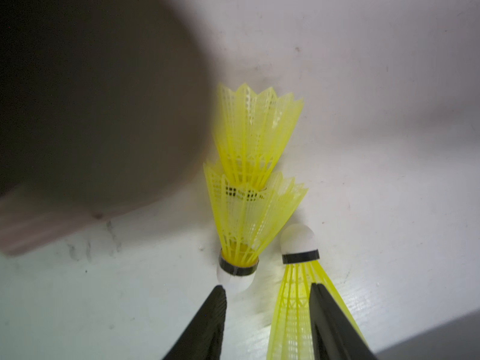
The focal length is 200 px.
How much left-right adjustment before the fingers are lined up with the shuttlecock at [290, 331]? Measured left/right from the fingertips, the shuttlecock at [290, 331] sits 14 millimeters right.
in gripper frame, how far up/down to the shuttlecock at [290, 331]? The up/down offset of the shuttlecock at [290, 331] from the tool axis, in the gripper's frame, is 66 millimeters down.
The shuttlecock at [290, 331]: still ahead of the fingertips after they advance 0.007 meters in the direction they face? yes
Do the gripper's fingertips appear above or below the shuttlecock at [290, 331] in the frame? In the frame, the gripper's fingertips are above the shuttlecock at [290, 331].
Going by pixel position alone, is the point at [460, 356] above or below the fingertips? In the 2D image, the point at [460, 356] is below the fingertips.
